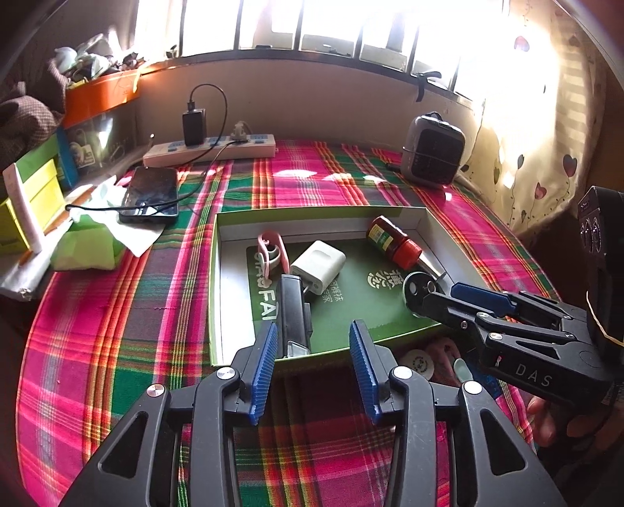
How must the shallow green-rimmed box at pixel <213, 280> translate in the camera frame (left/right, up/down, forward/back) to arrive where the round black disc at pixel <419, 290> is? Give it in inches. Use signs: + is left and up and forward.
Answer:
-6.5, -0.4, 1.1
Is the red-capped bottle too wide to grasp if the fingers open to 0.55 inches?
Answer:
yes
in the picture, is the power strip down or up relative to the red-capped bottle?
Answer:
up
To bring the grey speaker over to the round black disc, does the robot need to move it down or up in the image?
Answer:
down
